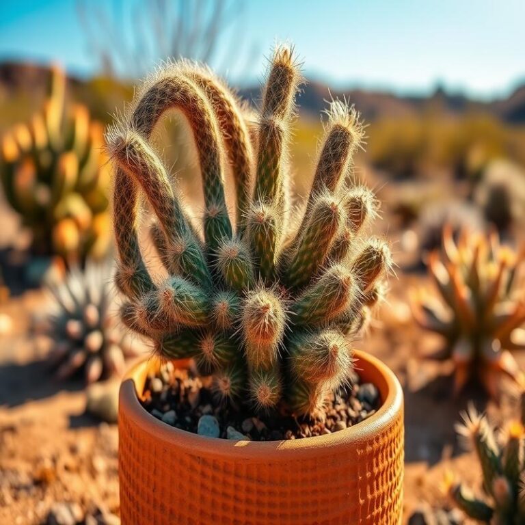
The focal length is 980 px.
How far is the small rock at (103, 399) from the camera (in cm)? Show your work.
Edges: (111, 379), (111, 423)
Physical size: about 3.4 cm
Size in the image = 423 - 379 = 44 px
Distance = focal length * physical size / size in the image = 980 * 3.4 / 44 = 75.7 cm
